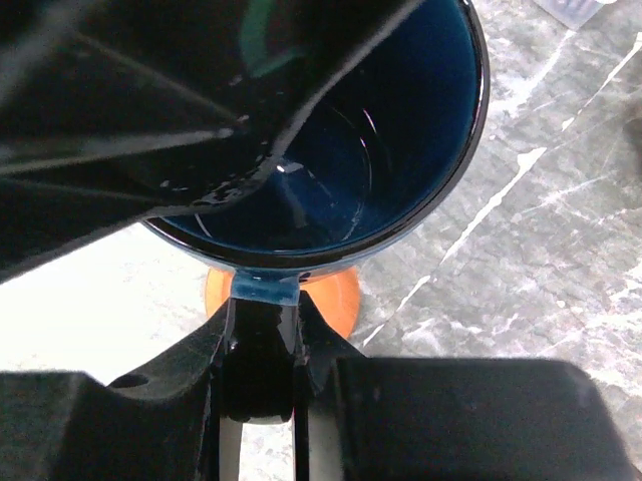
**Question:** For this image, is the camera closer to pixel (404, 141) or not, when compared with pixel (486, 349)?
**Answer:** Yes

**Question:** Is pixel (364, 160) at a shallower depth than pixel (617, 88)?
**Answer:** Yes

**Question:** Please tell me the depth of pixel (592, 204) as seen from the camera. In mm, please.
**Answer:** 285 mm

**Question:** Find the real distance, not the image one, between pixel (592, 204) and pixel (486, 349). In mm, please.
**Answer:** 115 mm

**Question:** Estimate the camera's range to pixel (618, 323). In mm, please.
**Answer:** 273 mm

**Question:** How far is pixel (408, 268) from where the picture was taken, in mm?
**Answer:** 269 mm

